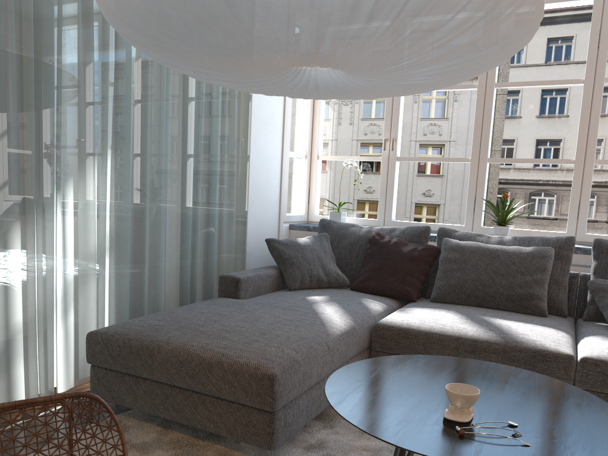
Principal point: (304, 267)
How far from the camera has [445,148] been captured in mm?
58381

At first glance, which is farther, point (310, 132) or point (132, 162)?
point (310, 132)

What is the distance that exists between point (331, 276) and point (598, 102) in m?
2.12

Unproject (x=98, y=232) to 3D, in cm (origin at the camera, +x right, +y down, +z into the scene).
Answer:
(-100, -17, 254)

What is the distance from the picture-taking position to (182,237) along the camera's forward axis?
3099 mm

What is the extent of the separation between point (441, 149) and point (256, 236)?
58402mm

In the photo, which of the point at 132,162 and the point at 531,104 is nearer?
the point at 132,162

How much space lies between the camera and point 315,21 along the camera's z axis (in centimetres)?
135

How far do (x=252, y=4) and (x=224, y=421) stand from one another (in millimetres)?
1433

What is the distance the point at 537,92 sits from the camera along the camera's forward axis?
53.5 m

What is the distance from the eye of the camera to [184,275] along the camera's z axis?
10.4 ft

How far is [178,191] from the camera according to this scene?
3.03 meters

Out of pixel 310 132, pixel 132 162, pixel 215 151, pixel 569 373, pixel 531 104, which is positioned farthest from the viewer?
pixel 531 104

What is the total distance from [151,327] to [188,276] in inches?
35.2

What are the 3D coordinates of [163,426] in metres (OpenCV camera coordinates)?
(-0.62, 0.70, 2.31)

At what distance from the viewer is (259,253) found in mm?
3893

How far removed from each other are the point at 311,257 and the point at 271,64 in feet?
6.19

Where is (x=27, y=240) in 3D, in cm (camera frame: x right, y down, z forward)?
(-117, -11, 221)

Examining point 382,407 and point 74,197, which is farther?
point 74,197

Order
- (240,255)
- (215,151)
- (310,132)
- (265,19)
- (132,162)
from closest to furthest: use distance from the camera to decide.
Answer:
(265,19) < (132,162) < (215,151) < (240,255) < (310,132)

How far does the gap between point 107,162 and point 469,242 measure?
84.4 inches

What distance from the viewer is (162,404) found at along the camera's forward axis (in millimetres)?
2138

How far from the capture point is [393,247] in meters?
3.43
